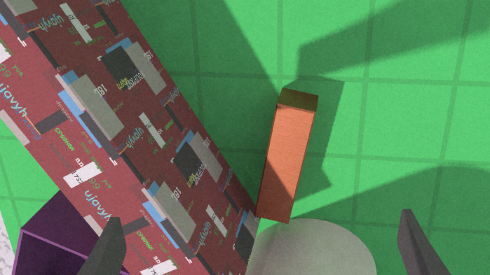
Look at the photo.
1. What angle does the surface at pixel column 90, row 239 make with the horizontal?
Roughly 90 deg
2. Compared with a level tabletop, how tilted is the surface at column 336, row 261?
Roughly 90 deg
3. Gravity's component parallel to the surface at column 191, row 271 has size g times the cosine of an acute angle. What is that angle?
Roughly 90 deg
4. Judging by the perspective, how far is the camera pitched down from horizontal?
Roughly 63 deg
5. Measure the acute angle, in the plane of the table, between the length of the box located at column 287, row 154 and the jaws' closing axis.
Roughly 78 deg
